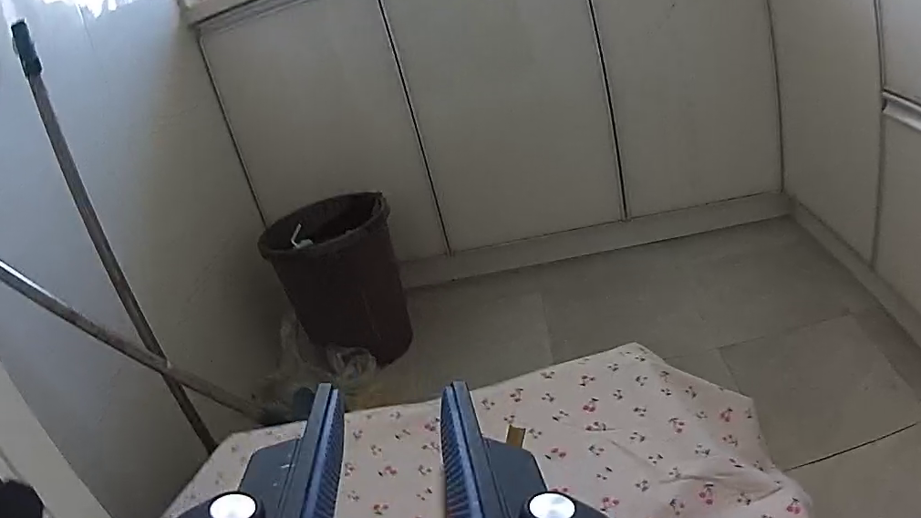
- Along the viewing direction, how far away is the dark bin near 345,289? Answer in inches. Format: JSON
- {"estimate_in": 39.7}
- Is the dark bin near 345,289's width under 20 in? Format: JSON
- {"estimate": true}
